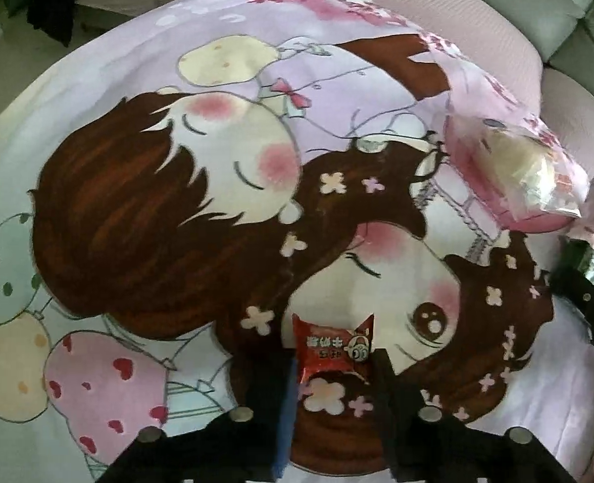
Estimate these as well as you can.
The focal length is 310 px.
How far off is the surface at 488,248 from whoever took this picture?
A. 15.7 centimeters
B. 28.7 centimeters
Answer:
A
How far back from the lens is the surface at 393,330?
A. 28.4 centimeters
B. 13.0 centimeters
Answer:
B
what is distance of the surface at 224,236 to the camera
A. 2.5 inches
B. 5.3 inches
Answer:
B
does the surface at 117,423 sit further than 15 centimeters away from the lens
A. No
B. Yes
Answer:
A
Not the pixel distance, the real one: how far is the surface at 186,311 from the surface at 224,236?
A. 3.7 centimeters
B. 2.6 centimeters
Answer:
A
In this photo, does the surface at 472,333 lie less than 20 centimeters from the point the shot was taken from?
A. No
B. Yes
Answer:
B
